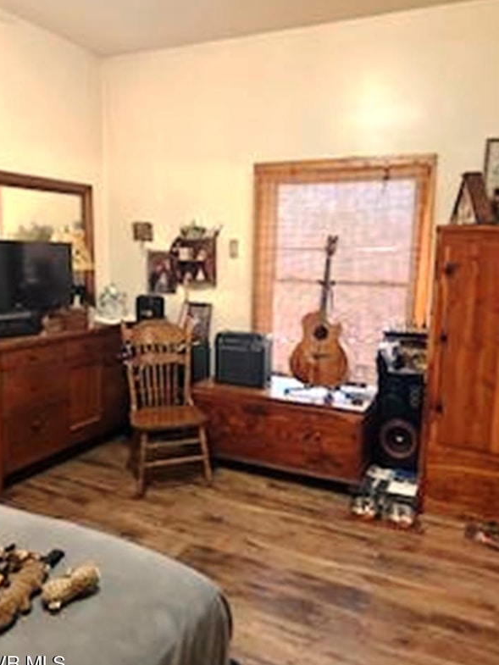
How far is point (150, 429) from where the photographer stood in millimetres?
3093

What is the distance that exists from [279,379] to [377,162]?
1.48m

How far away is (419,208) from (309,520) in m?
1.88

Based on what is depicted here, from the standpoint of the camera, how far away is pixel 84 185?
4.02m

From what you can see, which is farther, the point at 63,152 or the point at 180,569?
the point at 63,152

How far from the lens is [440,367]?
9.19 feet

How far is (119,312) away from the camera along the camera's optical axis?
4.08 meters

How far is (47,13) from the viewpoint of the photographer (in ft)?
10.7

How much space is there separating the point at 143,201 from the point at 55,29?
1.19 metres

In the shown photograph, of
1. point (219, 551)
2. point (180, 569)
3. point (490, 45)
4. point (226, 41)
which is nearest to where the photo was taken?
point (180, 569)

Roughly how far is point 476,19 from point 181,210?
2.11 meters

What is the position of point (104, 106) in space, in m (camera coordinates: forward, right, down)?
(4.08, -1.05, -1.64)

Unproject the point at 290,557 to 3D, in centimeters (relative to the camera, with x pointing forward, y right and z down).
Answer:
(251, 18, 101)

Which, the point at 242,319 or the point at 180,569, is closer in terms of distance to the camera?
the point at 180,569

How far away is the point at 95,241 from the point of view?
4.15 meters

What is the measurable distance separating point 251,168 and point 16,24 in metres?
1.63

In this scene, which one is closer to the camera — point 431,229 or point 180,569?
point 180,569

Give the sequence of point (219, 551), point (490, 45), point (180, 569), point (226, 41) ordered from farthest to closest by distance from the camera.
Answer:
point (226, 41) > point (490, 45) > point (219, 551) > point (180, 569)

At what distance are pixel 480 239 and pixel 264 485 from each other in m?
1.77

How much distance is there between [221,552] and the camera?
8.34ft

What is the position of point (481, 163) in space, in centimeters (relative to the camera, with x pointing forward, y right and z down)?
(313, 129, -94)

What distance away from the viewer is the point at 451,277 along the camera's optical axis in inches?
107

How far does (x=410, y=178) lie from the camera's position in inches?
130
